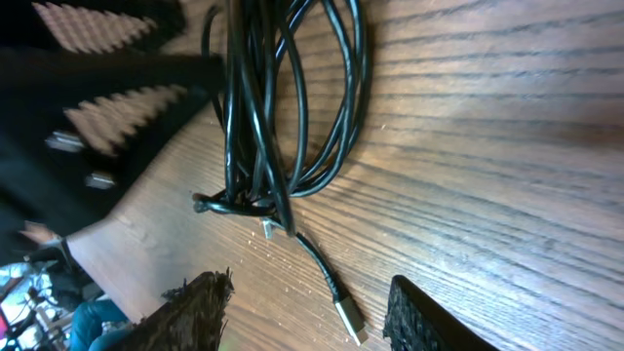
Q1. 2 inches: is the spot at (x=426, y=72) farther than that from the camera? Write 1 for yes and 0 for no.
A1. 1

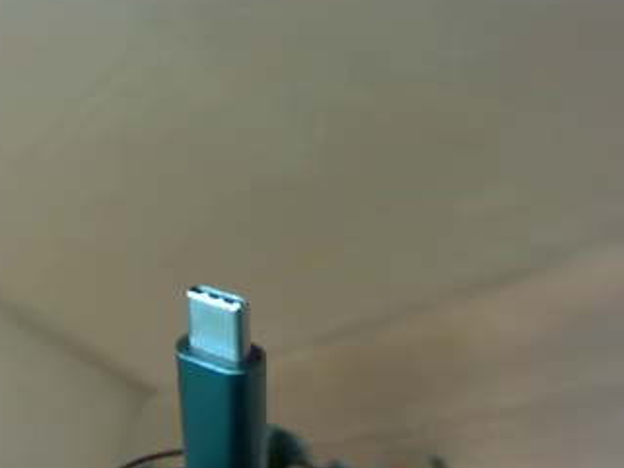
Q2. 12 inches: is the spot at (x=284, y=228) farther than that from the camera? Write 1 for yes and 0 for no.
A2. 1

